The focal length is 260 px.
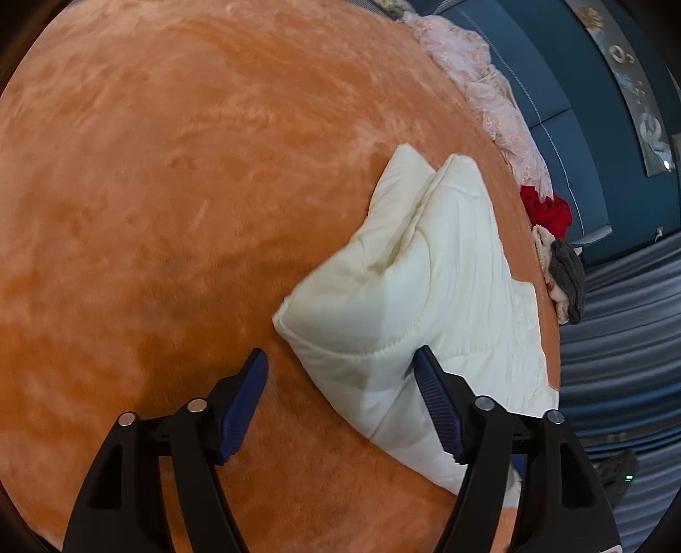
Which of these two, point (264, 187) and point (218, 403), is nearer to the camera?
point (218, 403)

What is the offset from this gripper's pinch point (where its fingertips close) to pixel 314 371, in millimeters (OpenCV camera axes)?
(-13, 6, -12)

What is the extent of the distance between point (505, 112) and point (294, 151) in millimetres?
1311

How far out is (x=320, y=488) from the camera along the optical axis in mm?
115

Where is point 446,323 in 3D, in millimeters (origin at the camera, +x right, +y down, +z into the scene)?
(58, 21, 138)

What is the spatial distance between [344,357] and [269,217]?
85 mm

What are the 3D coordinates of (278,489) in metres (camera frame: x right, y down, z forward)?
(-0.032, 0.104, 0.101)

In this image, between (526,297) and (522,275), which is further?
(522,275)

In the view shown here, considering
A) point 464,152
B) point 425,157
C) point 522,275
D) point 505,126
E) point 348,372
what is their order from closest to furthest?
point 348,372 → point 425,157 → point 464,152 → point 522,275 → point 505,126

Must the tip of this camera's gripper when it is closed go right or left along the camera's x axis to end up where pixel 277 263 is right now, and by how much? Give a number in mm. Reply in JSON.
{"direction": "left", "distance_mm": 34}

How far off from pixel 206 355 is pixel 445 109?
2.247ft

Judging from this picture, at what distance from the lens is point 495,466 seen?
0.05 meters

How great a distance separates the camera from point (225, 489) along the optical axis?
0.278 feet

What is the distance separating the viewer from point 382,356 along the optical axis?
10.9cm

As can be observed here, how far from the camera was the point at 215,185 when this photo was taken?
0.12 meters

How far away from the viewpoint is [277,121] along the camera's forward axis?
15.8 centimetres

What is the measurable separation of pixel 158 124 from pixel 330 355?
0.15 meters

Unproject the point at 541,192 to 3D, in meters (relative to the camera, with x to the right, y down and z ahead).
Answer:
(1.052, -0.485, 1.030)

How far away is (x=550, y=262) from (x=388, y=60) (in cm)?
101.9

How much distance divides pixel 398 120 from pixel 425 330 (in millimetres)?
288

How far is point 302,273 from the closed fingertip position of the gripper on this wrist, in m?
0.05

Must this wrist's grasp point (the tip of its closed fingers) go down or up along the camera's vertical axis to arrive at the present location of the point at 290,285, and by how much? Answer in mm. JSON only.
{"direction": "up", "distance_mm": 34}

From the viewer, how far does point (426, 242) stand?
0.14 meters

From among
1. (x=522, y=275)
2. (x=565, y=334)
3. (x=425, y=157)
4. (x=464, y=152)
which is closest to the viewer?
(x=425, y=157)

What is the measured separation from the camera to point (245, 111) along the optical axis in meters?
0.14

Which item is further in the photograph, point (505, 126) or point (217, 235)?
point (505, 126)

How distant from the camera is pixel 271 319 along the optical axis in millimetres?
125
